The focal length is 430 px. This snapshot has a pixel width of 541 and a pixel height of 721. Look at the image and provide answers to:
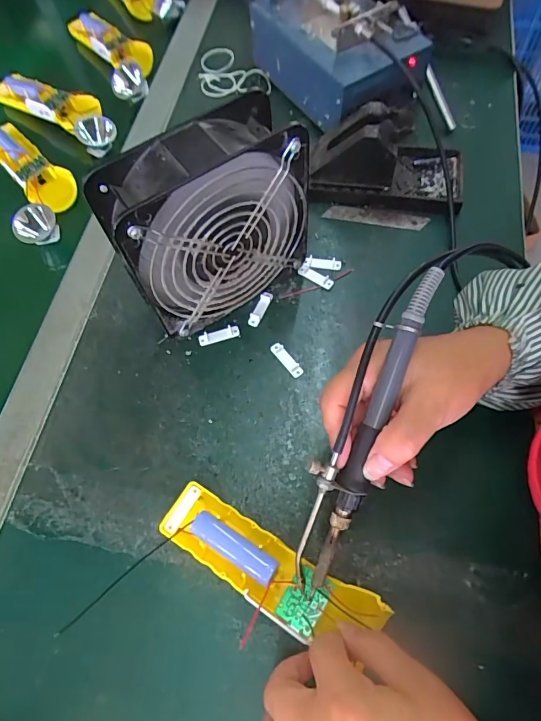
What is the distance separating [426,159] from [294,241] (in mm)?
204

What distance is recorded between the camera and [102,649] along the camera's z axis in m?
0.285

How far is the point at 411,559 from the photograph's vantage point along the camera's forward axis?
30.1cm

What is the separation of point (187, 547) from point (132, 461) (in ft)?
0.281

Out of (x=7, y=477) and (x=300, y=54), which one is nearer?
(x=7, y=477)

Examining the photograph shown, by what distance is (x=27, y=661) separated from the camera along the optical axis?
0.282 m

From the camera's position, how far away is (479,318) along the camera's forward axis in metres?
0.289

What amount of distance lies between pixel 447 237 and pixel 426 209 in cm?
3.5

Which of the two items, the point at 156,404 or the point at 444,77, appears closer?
the point at 156,404

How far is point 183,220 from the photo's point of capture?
0.281 meters

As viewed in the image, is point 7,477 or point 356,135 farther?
point 356,135

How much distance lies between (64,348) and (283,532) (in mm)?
257

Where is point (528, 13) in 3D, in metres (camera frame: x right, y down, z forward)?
(0.660, -0.889, 1.133)

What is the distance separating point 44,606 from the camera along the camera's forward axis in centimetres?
29.7

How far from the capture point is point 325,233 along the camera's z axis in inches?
17.20

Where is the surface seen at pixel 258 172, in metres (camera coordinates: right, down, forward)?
(-0.008, -0.125, 0.287)

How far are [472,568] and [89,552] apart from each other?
278 mm

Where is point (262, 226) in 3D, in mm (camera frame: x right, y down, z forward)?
(-7, -103, 330)

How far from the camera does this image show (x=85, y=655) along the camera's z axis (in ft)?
0.930

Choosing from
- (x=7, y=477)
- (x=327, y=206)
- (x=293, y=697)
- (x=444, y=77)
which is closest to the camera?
(x=293, y=697)

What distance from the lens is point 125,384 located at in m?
0.371

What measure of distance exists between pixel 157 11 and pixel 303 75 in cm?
32.2

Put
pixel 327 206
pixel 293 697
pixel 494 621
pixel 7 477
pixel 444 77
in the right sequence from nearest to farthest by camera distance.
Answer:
pixel 293 697, pixel 494 621, pixel 7 477, pixel 327 206, pixel 444 77
